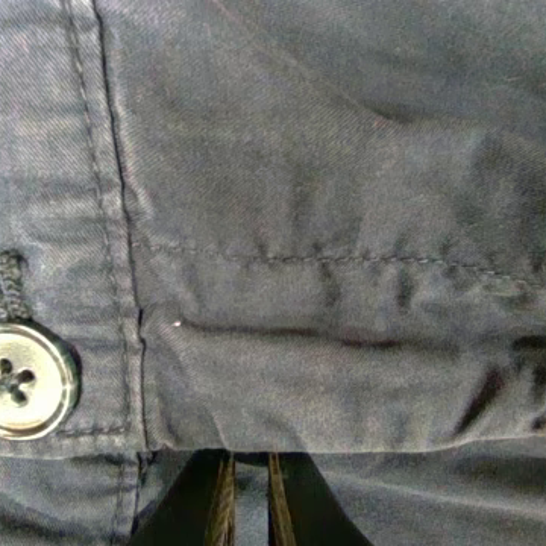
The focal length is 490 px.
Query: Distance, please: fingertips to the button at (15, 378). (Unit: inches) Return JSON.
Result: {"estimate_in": 1.8}
